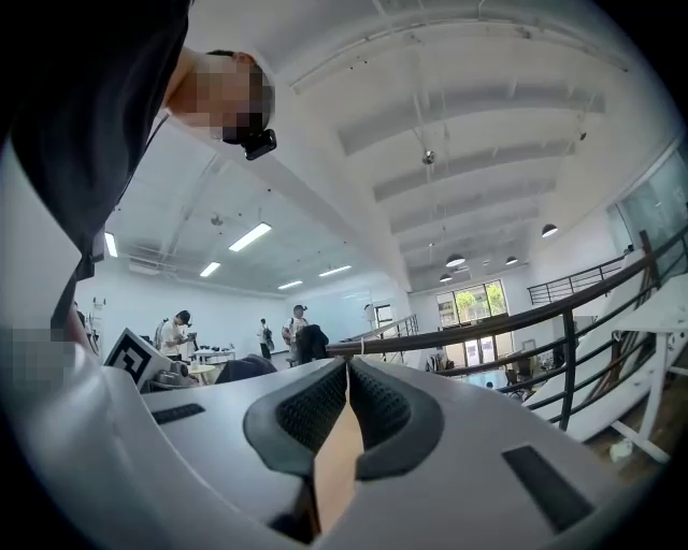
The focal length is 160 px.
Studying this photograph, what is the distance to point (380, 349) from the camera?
90.3 centimetres

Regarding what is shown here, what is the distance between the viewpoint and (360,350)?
961mm

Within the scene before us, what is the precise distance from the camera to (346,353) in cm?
98.5

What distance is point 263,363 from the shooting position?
18.7 cm

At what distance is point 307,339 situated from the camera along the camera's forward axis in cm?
228.2

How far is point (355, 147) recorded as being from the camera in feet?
6.591

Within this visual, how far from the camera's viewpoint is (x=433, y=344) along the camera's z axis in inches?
30.52

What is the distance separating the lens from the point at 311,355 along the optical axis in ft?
7.403

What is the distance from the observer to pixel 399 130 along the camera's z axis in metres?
1.732
